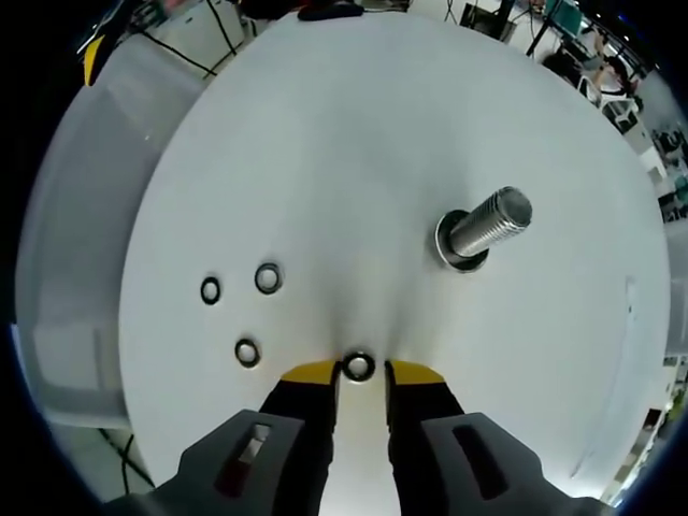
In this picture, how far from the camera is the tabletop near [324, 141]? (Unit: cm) From the lens, the tabletop near [324, 141] is about 15.0 centimetres away.
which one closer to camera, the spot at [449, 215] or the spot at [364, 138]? Comparing how far the spot at [449, 215] and the spot at [364, 138] are from the camera, the nearer is the spot at [449, 215].
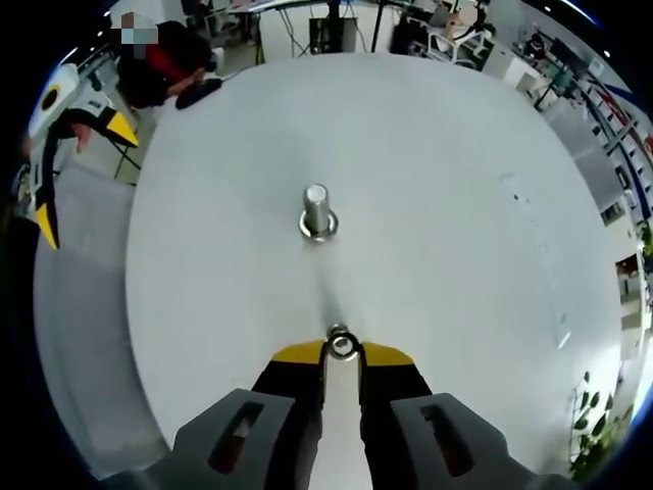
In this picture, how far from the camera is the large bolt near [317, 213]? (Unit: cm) From the lens, the large bolt near [317, 213] is about 16.6 centimetres away.
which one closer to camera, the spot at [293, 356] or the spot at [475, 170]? Comparing how far the spot at [293, 356] and the spot at [475, 170] are from the camera, the nearer is the spot at [293, 356].
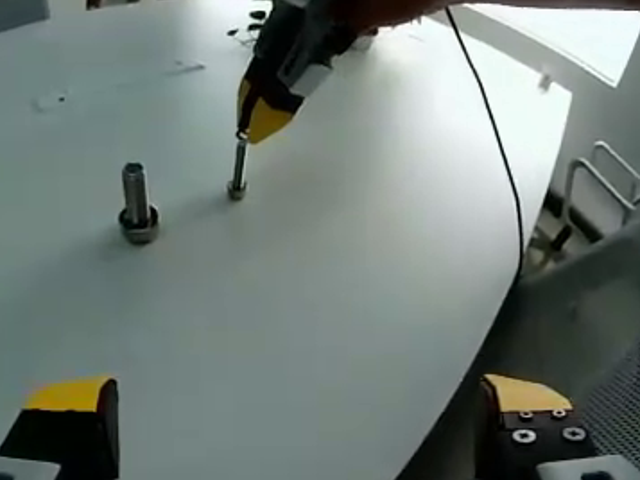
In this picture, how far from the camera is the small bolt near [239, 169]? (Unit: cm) From the lens, the small bolt near [239, 169] is about 34.0 centimetres away.
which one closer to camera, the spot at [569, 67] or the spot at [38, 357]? Comparing how far the spot at [569, 67] and the spot at [38, 357] are from the camera, the nearer is the spot at [38, 357].
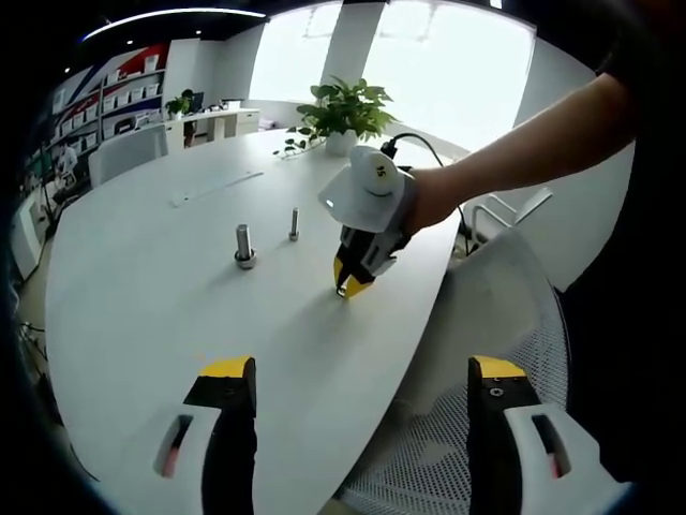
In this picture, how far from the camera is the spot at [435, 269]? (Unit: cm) From the lens, the spot at [435, 269] is about 42.0 centimetres away.
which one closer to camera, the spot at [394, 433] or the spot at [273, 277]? Comparing how far the spot at [394, 433] and the spot at [273, 277] are from the camera, the nearer is the spot at [394, 433].
